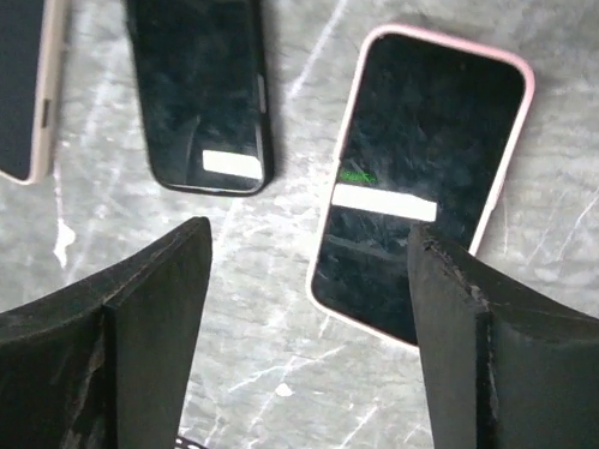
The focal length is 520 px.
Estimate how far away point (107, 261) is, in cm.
34.0
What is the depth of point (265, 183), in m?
0.271
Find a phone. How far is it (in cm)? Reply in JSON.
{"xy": [443, 89], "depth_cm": 22.4}
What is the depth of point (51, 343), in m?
0.064
